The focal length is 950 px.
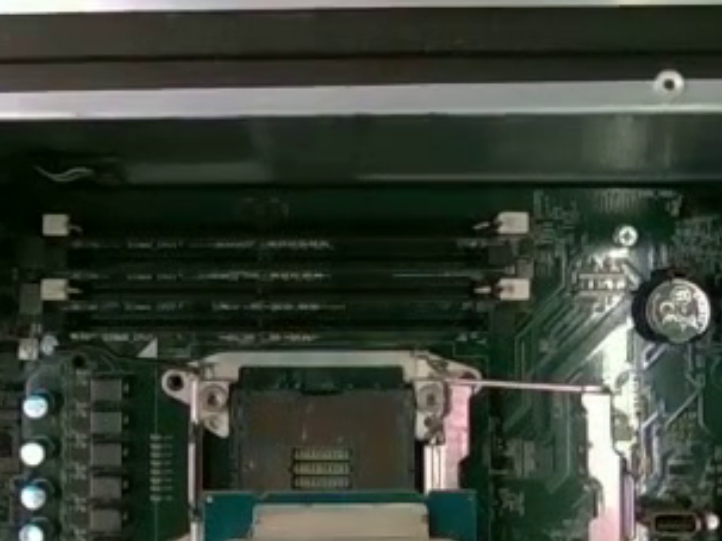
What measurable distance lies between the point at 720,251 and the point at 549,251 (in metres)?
0.055

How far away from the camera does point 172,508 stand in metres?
0.301

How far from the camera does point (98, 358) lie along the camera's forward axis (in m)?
0.302

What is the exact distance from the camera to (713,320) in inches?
12.37

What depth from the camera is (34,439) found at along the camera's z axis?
0.967ft

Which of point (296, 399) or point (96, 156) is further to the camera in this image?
point (296, 399)

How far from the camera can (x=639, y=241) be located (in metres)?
0.315

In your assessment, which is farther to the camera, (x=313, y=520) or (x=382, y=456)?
(x=382, y=456)

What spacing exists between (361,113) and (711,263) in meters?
0.193

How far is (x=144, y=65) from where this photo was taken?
0.159m

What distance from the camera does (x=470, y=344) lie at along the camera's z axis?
0.310 metres

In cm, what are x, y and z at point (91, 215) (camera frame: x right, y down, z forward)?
(-8.8, -1.8, 30.4)

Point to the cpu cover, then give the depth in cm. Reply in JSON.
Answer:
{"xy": [604, 487], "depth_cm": 31.2}

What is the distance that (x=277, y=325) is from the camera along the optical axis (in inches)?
12.03

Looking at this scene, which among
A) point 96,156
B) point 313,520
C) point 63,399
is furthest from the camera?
point 63,399

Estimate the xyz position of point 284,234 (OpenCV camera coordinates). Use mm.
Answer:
(-25, -12, 307)

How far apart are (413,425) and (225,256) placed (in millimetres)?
81

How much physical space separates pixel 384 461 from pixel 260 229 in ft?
0.276
